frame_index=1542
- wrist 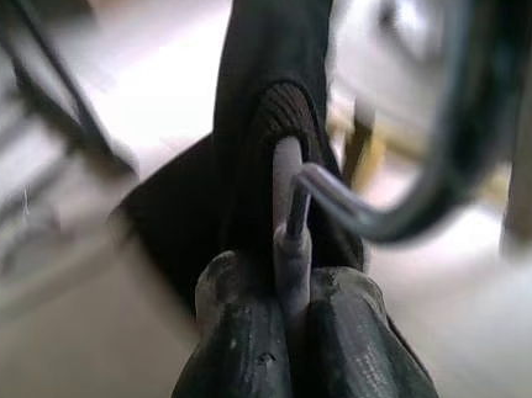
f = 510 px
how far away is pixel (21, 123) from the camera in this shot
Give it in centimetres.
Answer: about 97.5 cm
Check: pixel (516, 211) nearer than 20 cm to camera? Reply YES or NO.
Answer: NO
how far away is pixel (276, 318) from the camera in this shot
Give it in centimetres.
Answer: about 7.1 cm
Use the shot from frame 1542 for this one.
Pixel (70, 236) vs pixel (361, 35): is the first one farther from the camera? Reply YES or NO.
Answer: YES
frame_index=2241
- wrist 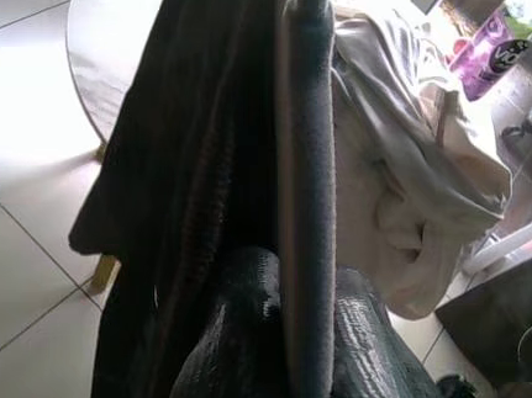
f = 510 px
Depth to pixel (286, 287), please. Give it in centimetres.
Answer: about 6.0 cm
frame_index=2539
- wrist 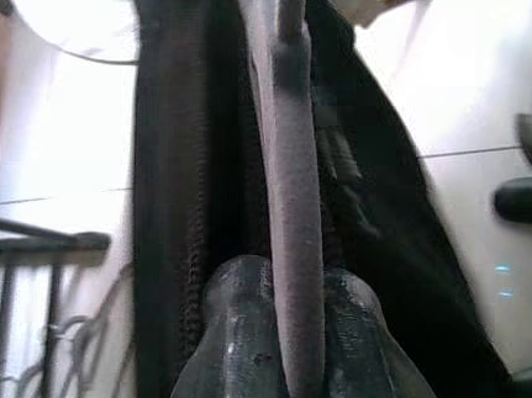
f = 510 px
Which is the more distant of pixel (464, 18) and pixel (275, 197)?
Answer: pixel (464, 18)
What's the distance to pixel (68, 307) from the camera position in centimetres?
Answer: about 98.1 cm
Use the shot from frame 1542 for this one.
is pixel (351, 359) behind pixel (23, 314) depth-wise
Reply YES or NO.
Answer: NO
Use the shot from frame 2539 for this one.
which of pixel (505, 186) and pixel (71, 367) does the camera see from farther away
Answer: pixel (71, 367)
